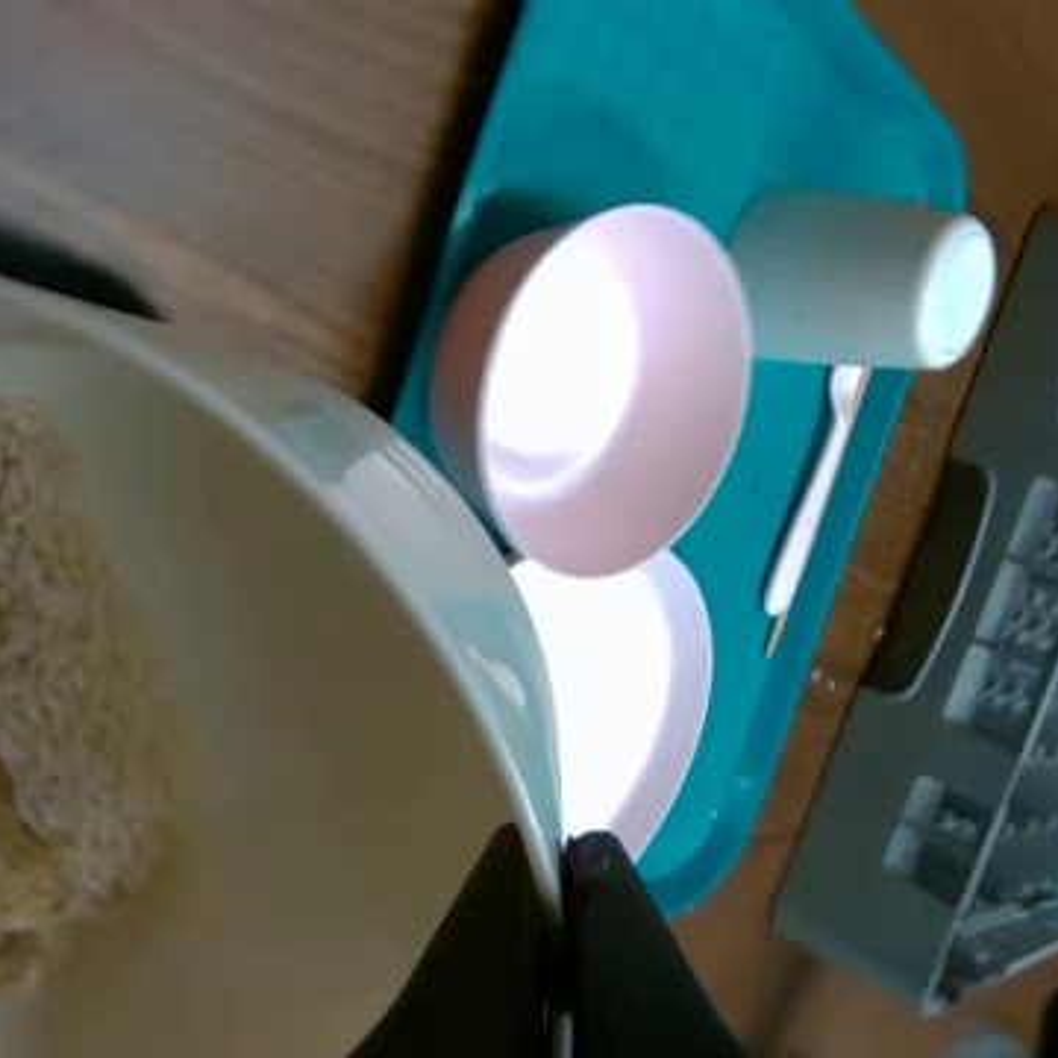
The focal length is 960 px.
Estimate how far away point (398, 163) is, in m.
0.279
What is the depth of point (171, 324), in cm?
24.8
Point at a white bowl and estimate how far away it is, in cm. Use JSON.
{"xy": [627, 642], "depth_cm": 40.4}
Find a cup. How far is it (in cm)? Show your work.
Pixel: (868, 274)
Edges: (858, 362), (868, 198)
Apparent span = √((868 - 858)² + (362 - 198)²) = 164 px
Real span ≈ 6.3 cm
Depth = focal length × real span / apparent span = 960 × 6.3 / 164 = 36.9 cm
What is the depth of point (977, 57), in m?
0.485
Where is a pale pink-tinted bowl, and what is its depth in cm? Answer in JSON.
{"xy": [621, 280], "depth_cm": 32.7}
